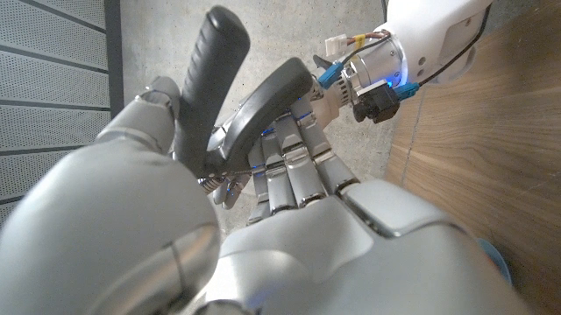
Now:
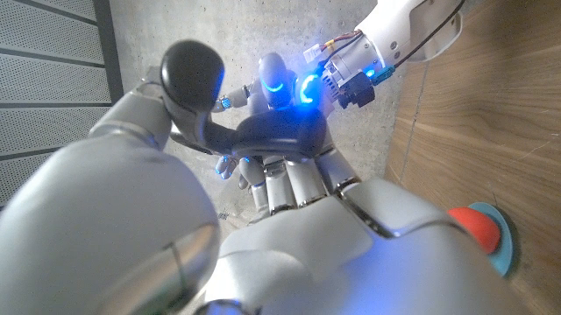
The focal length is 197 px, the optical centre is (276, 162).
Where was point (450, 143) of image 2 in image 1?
[445, 175]
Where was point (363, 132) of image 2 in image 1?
[359, 156]
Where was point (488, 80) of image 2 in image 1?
[483, 116]
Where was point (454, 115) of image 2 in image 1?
[449, 147]
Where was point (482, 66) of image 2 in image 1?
[476, 102]
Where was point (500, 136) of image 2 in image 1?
[497, 172]
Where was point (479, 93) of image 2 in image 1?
[474, 127]
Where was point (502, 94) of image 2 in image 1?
[497, 130]
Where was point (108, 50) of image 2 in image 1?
[113, 57]
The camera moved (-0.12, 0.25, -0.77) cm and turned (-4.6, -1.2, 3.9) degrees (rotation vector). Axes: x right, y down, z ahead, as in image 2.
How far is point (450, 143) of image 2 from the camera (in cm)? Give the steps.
In image 1: (445, 175)
Lens distortion: small
Corrected for the turn = (445, 175) rotated by (4.6, 1.2, -3.9) degrees = (452, 147)
Parallax in y = 147 - 143 = 4 px, too small to triangulate
Depth ~ 38.0 cm
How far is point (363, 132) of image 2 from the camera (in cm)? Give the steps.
In image 1: (359, 156)
Lens distortion: small
Corrected for the turn = (359, 156) rotated by (4.6, 1.2, -3.9) degrees = (363, 134)
Parallax in y = 134 - 132 = 2 px, too small to triangulate
Depth ~ 81.1 cm
